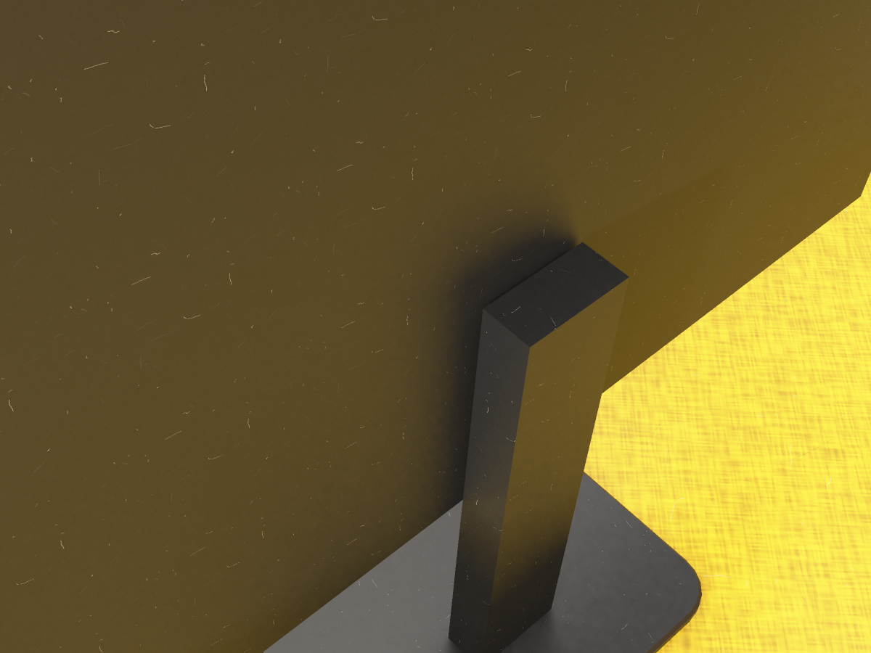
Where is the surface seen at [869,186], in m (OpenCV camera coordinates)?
(0.333, -0.108, 0.934)

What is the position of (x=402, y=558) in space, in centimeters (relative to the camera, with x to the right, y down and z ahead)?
(-1.9, 13.2, 69.4)

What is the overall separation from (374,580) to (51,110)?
18.23 inches

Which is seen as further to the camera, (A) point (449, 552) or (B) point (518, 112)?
(A) point (449, 552)

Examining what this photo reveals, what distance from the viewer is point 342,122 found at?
0.337 meters

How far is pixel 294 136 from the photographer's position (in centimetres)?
32.6

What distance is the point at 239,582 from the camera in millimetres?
457

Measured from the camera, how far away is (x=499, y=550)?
0.558m

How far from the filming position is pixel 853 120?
624 millimetres

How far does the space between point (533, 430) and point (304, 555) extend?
0.105m

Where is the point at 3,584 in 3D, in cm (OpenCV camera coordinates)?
(-12.6, 7.5, 35.5)

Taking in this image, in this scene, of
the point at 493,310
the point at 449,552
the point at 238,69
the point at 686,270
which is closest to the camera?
the point at 238,69

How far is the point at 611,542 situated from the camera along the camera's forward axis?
0.707 metres

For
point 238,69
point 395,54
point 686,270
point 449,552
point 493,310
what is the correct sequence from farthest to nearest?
point 449,552 → point 686,270 → point 493,310 → point 395,54 → point 238,69

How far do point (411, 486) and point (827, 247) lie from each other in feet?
1.619

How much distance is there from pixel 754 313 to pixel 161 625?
53.0 centimetres

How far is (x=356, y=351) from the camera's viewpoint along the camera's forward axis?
0.416 meters

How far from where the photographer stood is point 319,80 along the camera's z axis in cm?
32.0

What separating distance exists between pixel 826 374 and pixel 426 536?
0.299m

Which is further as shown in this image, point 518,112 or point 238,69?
point 518,112

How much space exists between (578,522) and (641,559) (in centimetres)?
4.2

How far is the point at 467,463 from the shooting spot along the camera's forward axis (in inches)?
21.11
